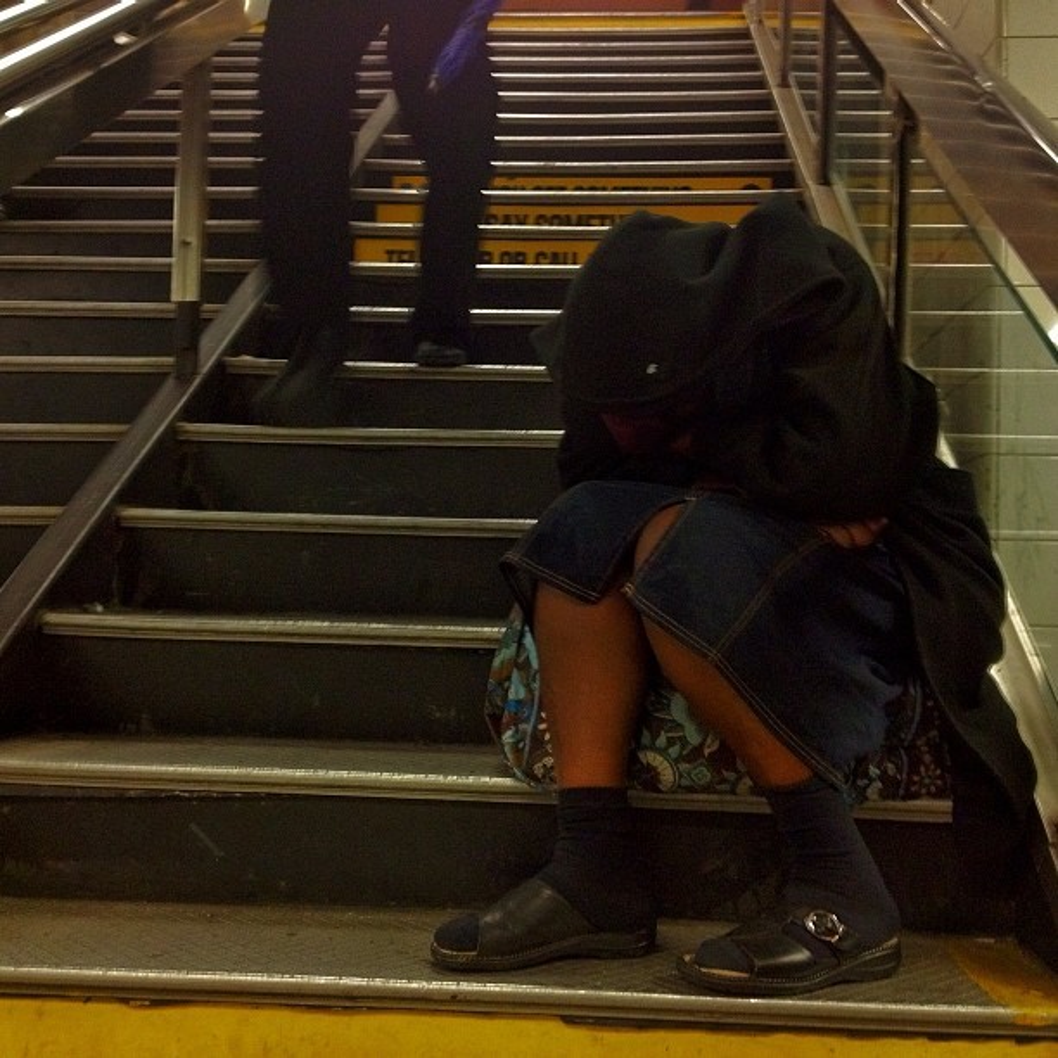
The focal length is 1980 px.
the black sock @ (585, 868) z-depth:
7ft.
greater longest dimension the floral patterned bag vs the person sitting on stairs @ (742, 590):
The person sitting on stairs.
